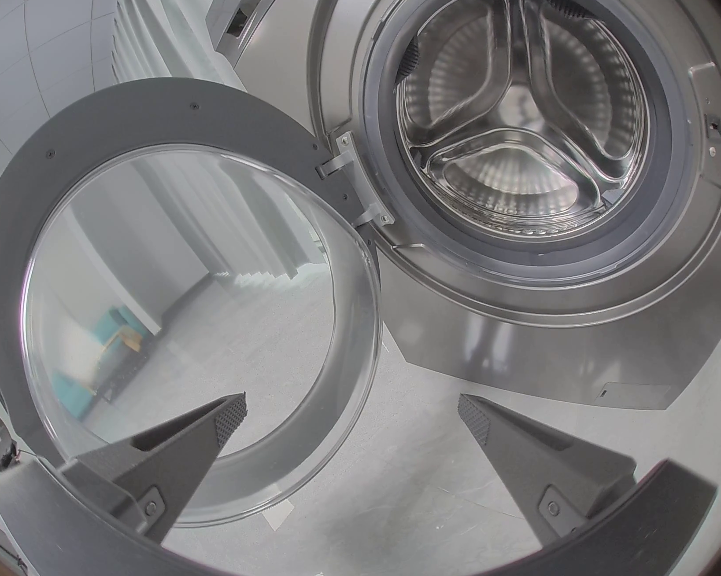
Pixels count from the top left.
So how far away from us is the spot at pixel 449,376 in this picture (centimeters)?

About 51.0 cm.

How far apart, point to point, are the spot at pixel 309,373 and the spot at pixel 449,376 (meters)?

Best guess: 0.458 m.

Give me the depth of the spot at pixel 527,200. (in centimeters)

Its depth is about 37.7 cm.

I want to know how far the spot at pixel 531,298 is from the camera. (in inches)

I'd estimate 9.7 in.

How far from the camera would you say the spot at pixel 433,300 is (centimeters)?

I'd estimate 35.5 cm.

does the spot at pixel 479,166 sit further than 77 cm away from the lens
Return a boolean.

False

